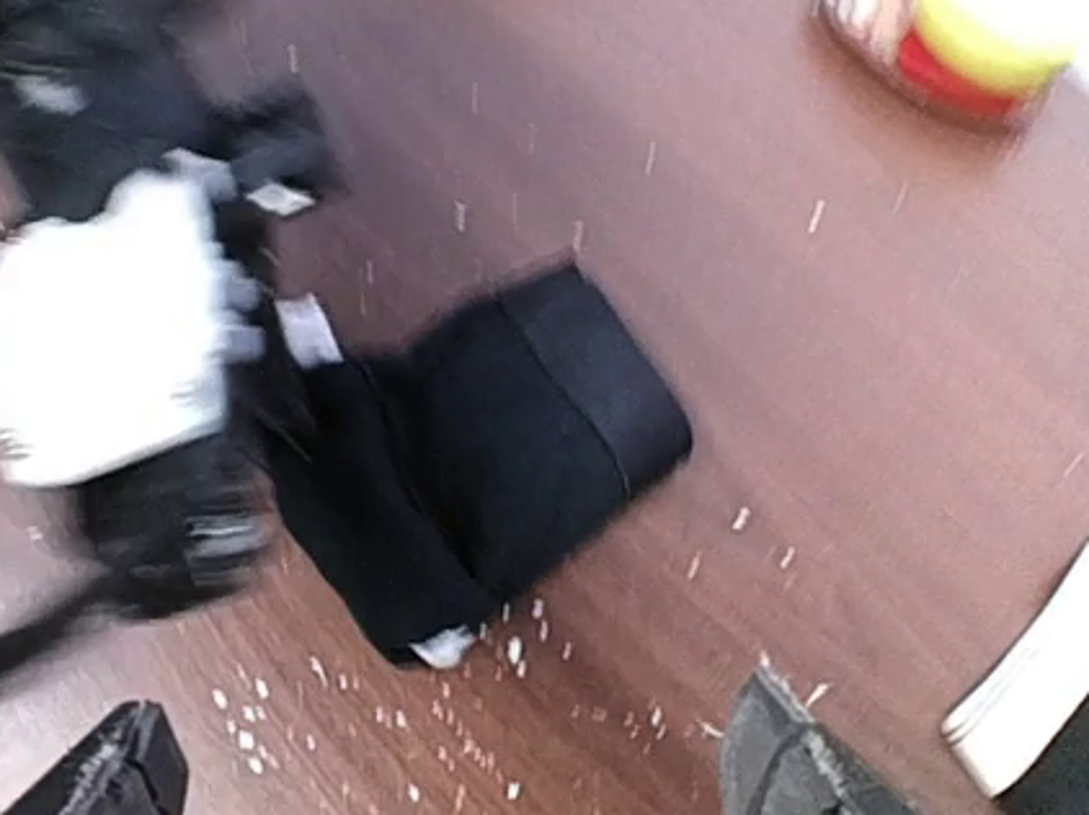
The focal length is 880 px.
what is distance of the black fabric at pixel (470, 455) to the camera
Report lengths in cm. The black fabric at pixel (470, 455) lies at roughly 27.0 cm from the camera.
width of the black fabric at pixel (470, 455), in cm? The real-world width of the black fabric at pixel (470, 455) is close to 8.9 cm.
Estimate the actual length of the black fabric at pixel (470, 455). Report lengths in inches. At full length, the black fabric at pixel (470, 455) measures close to 5.0 in.
